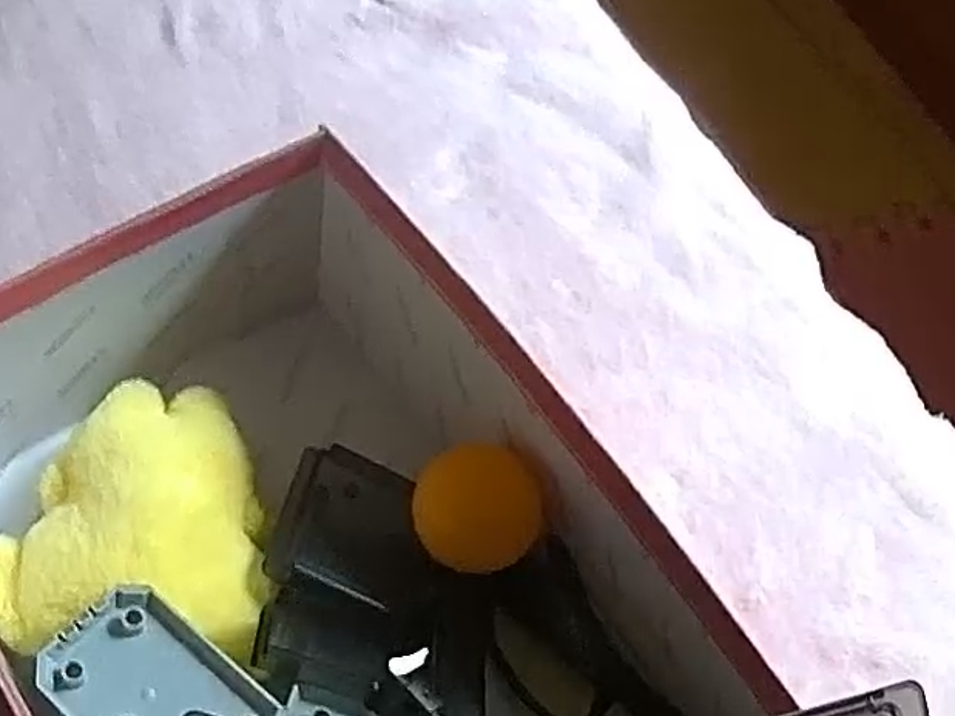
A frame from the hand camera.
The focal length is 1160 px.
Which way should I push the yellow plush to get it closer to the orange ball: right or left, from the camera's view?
right
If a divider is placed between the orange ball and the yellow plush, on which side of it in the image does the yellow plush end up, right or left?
left
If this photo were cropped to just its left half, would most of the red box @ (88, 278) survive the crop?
yes
